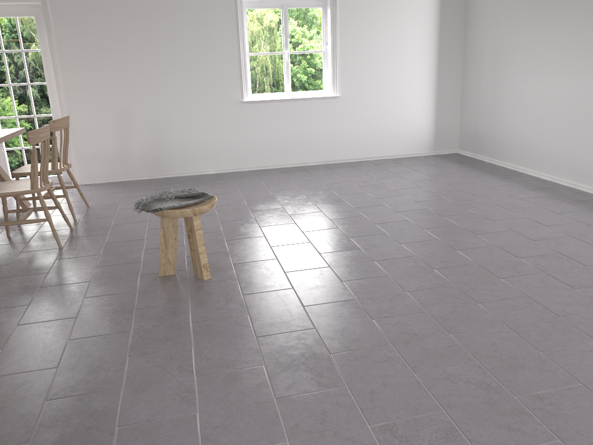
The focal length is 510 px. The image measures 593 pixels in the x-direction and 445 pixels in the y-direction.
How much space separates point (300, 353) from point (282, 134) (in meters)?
4.44

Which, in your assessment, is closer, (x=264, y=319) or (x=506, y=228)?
(x=264, y=319)

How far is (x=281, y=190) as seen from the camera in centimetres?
542

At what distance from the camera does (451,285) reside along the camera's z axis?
119 inches

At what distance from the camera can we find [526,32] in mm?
5489

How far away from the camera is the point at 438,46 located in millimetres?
6607

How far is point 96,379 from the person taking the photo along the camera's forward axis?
2.24 metres

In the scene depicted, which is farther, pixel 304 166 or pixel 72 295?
pixel 304 166

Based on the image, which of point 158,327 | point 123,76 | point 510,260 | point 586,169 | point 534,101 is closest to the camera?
point 158,327

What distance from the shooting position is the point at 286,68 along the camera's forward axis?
6424 millimetres

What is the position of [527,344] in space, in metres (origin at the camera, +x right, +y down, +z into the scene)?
(1.07, 0.56, 2.37)

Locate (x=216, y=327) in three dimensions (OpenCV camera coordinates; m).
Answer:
(-0.41, 0.54, 2.64)

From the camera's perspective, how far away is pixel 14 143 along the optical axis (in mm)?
5994

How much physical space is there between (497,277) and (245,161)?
3.99 m

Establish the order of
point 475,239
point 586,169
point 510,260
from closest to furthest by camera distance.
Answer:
point 510,260
point 475,239
point 586,169

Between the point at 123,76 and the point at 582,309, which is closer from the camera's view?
the point at 582,309

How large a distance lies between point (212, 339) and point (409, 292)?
1.15 m

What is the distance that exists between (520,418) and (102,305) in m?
2.22

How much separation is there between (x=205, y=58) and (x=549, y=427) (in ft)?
17.4

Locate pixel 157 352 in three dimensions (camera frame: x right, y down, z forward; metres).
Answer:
(-0.66, 0.61, 2.44)

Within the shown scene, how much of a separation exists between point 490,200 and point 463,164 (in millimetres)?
1672

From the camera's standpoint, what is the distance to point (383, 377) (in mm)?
2171

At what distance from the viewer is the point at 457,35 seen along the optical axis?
21.7 ft
